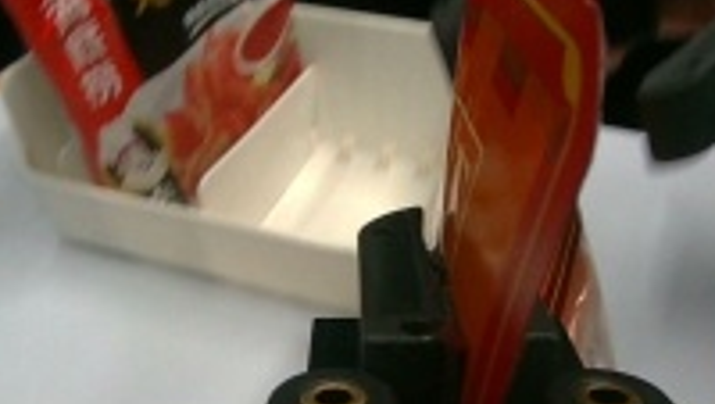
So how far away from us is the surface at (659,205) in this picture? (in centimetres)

44.3cm

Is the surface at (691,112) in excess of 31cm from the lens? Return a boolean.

false

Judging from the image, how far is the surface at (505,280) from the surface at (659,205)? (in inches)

15.8in

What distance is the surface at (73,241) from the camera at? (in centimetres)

42.8cm

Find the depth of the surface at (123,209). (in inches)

14.9in

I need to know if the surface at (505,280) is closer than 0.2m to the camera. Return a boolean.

true

